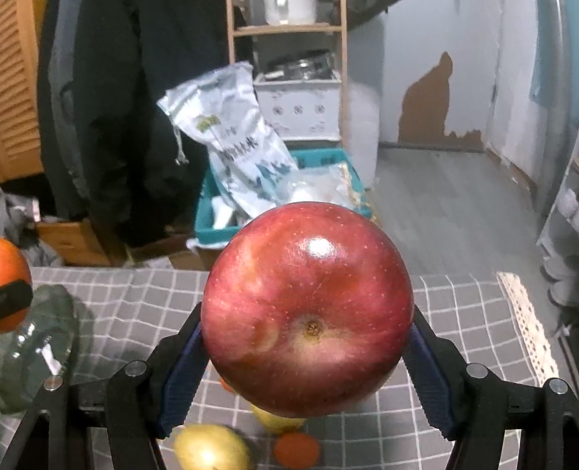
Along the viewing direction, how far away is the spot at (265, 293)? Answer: 8.3 centimeters
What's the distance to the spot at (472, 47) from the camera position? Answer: 120.6 centimeters
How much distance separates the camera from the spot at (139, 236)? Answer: 93.5 centimeters
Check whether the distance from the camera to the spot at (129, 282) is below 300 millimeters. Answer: nope
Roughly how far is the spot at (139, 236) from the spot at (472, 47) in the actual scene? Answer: 180.6 centimeters
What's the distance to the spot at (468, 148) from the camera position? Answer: 158.9 centimeters
